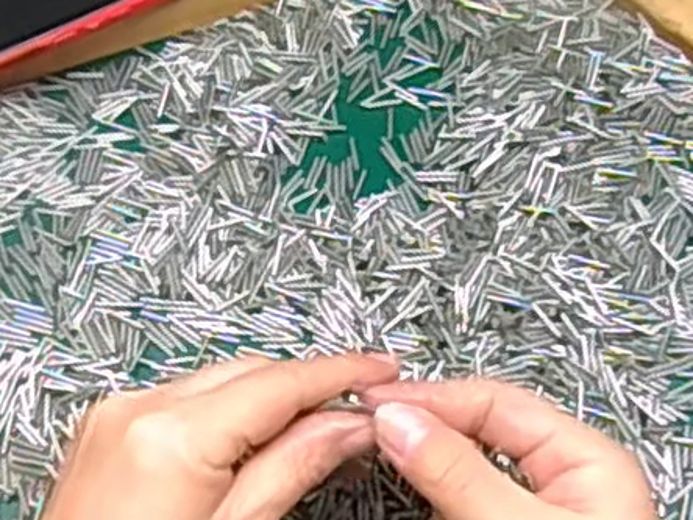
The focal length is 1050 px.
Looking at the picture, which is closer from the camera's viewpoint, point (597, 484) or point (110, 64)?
point (597, 484)

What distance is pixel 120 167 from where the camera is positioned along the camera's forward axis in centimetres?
45.3

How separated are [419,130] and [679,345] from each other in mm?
144

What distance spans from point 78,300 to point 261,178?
0.306ft

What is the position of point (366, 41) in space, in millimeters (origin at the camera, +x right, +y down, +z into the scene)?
(9, -103, 494)

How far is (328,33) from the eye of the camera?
0.493 meters

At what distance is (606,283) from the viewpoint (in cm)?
42.7

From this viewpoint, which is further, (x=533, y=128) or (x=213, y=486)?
(x=533, y=128)

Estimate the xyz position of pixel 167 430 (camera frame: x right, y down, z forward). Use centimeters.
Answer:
(-4.9, 4.6, 28.3)

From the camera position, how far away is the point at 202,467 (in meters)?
0.283

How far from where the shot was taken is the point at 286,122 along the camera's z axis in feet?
1.524

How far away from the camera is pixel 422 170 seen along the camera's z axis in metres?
0.458

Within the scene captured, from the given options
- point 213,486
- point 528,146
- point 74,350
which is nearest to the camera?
point 213,486

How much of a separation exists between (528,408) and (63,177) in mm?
236

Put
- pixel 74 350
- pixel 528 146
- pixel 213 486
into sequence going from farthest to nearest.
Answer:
pixel 528 146 → pixel 74 350 → pixel 213 486

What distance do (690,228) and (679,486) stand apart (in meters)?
0.114

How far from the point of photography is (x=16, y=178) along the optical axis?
446mm

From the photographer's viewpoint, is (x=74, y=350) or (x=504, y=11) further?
(x=504, y=11)

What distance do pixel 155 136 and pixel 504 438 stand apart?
0.224 meters

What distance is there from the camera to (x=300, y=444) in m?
0.305

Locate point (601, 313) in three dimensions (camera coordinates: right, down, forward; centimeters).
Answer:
(10.1, 2.1, 42.0)

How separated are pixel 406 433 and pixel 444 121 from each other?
206 millimetres

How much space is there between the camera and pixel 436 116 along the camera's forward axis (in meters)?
0.473
